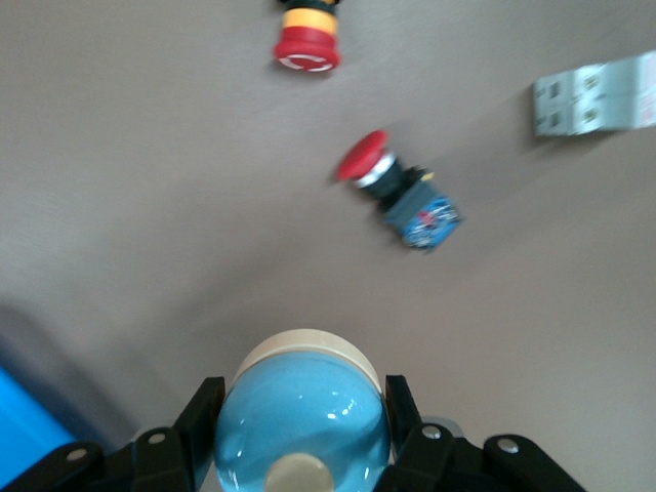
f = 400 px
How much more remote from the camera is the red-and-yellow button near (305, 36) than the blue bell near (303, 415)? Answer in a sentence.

In this image, the red-and-yellow button near (305, 36) is behind the blue bell near (303, 415) by roughly 0.096 meters.

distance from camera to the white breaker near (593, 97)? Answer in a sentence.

From the viewpoint of this photo, the white breaker near (593, 97) is 0.221 meters away.

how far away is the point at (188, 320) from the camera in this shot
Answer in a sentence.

In this image, the depth of the point at (188, 320) is roughly 0.275 meters.

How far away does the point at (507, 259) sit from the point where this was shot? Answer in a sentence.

The distance from the camera to the point at (507, 259) is 0.289 meters.

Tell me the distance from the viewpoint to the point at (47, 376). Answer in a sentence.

The range from the camera to the point at (47, 376) is 0.275 meters.

